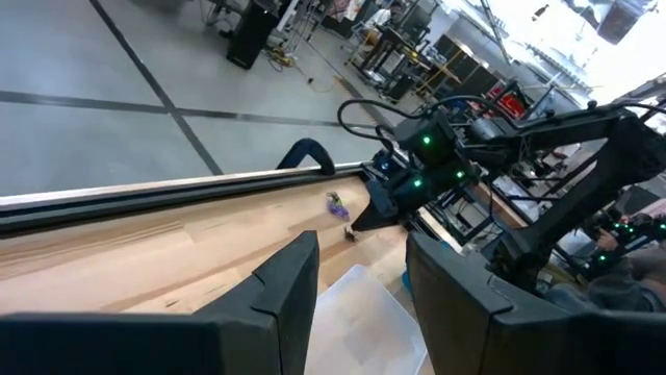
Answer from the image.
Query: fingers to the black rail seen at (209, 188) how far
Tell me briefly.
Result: approx 14.8 in
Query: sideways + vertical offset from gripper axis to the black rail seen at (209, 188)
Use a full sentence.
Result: The gripper should go 6.9 in to the left and 3.6 in down.
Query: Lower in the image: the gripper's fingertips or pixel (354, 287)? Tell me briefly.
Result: In the image, pixel (354, 287) appears lower than the gripper's fingertips.
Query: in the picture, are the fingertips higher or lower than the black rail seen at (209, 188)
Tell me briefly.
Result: The fingertips are lower in the picture.
